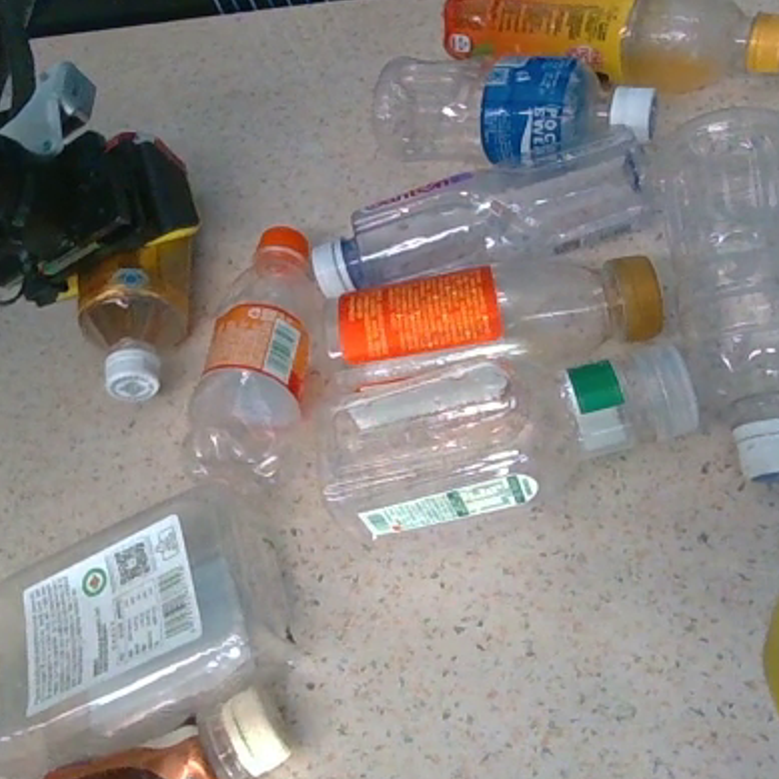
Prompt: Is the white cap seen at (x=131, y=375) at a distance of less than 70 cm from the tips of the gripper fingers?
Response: yes

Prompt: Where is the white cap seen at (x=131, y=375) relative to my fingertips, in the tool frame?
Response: left by 13.4 cm, down by 14.3 cm and forward by 31.8 cm

